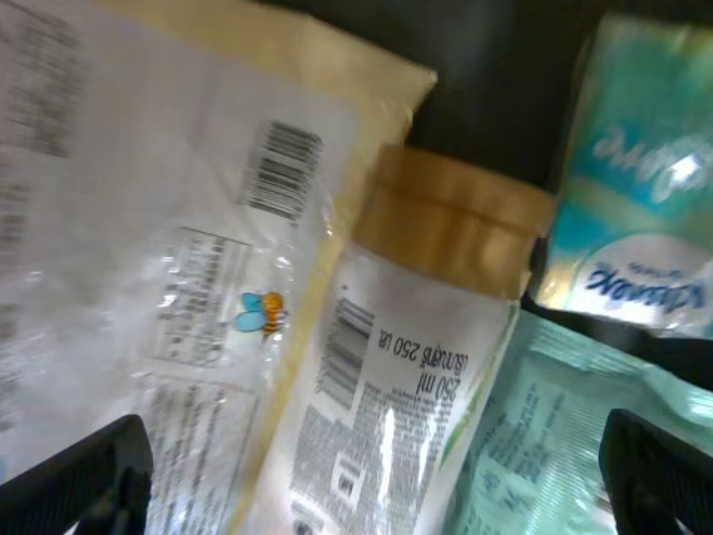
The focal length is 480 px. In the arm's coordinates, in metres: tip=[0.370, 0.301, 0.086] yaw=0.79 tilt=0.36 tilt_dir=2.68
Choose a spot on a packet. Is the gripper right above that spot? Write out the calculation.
Packet: pixel (692, 95)
Where the gripper would land: (385, 396)
Offset right in the picture ~ 0.071 m
Offset up in the picture ~ 0.073 m
Picture right, in the arm's axes = (cos(yaw), sin(yaw)) = (cos(0.79), sin(0.79)) = (0.704, 0.710)
Picture up, in the arm's axes = (-sin(yaw), cos(yaw)) = (-0.710, 0.704)
Move = offset right * picture right + offset up * picture up = 0.071 * (0.704, 0.710) + 0.073 * (-0.710, 0.704) = (-0.002, 0.102) m
Goal = tip + move = (0.370, 0.301) + (-0.002, 0.102) = (0.368, 0.403) m
Length of the move = sqrt((-0.002)**2 + 0.102**2) = 0.102 m
Lined up (within 0.02 m)? 0.102 >= 0.02, so no
